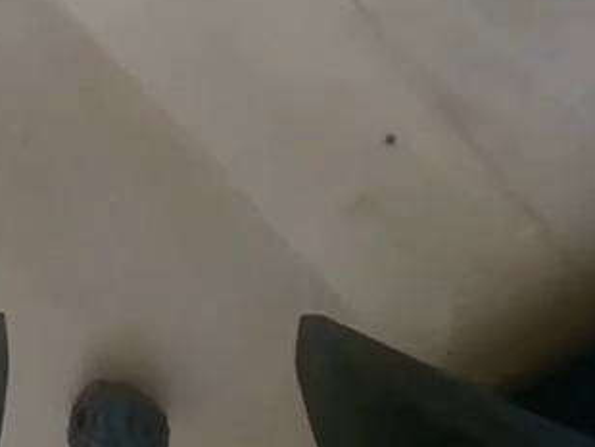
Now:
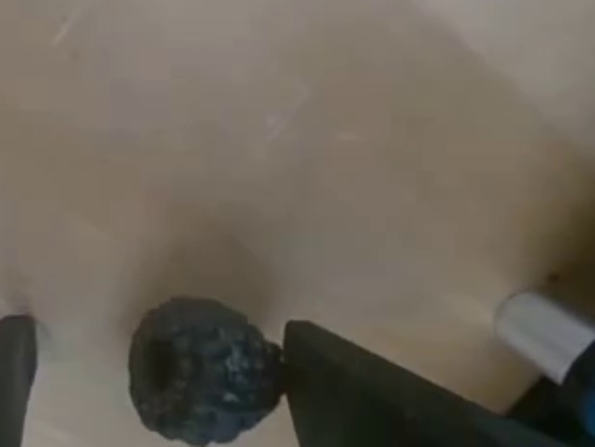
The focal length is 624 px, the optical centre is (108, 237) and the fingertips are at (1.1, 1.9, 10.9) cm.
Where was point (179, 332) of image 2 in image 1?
[97, 399]
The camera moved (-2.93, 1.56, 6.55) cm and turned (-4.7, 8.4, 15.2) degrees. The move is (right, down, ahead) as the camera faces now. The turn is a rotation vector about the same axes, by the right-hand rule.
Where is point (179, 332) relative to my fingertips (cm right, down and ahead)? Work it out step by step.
Same point in image 1: (97, 399)
Lens distortion: small
Corrected for the turn = (97, 399) rotated by (4.7, -8.4, -15.2) degrees = (43, 356)
Parallax in x = 43 - 179 = -136 px
Pixels from centre = 43 - 108 = -65 px
Depth = (focal length · move right - pixels from centre · move ahead) / parallax = (624 · (-2.93) - (-65) · 6.55) / (-136) = (-1828.32 - (-425.75)) / (-136) = -1402.57 / (-136) = 10.3 cm
Right of the camera = (x - centre x) · depth / focal length = (179 - 108) · 10.3 / 624 = 1.2 cm
Down from the camera = (y - centre y) · depth / focal length = (332 - 237) · 10.3 / 624 = 1.6 cm
From the fingertips = (right, down, depth) - fingertips = (1.2, 1.6, 10.3) - (1.1, 1.9, 10.9) = (0.1, -0.3, -0.6) cm
Would the fingertips close on that exact spot? yes
